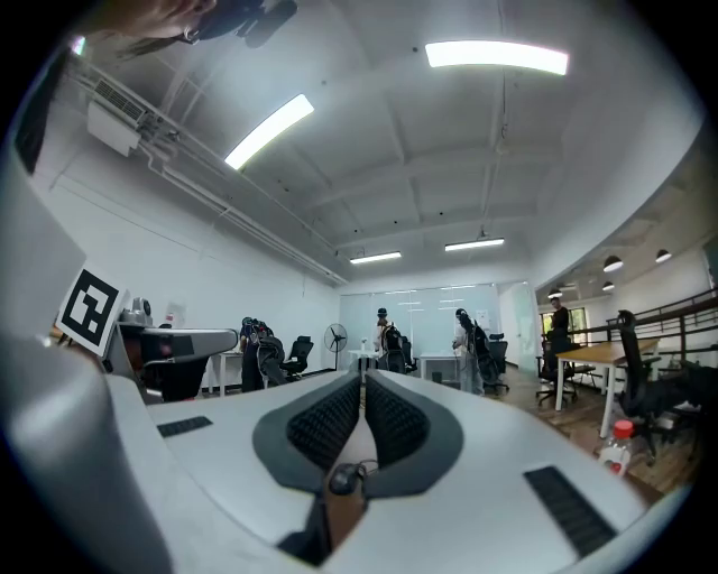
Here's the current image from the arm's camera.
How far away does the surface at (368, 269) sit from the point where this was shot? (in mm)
Around 5096 mm.

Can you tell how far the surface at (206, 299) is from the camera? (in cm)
209.8 cm or so.

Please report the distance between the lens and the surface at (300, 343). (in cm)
354.5 cm.

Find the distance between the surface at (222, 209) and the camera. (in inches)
I'd estimate 76.5 in.

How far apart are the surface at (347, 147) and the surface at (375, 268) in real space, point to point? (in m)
Somewhere around 3.326 m.

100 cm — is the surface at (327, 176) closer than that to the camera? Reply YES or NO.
NO.

